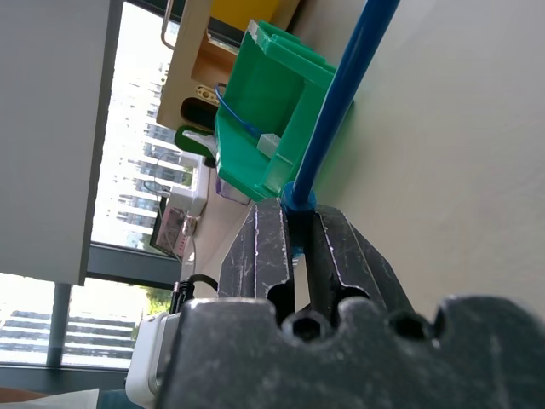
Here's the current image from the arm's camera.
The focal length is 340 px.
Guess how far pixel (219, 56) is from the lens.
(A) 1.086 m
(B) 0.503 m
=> B
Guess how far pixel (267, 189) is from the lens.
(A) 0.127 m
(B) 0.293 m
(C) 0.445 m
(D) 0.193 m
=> B
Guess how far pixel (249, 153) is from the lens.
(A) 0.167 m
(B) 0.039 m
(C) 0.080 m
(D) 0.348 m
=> D
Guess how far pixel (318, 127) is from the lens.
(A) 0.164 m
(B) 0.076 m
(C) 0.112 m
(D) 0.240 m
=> B
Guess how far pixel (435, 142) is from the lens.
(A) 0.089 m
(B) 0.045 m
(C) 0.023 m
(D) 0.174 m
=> D
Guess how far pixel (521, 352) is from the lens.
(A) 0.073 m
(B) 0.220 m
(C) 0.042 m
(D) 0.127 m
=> C
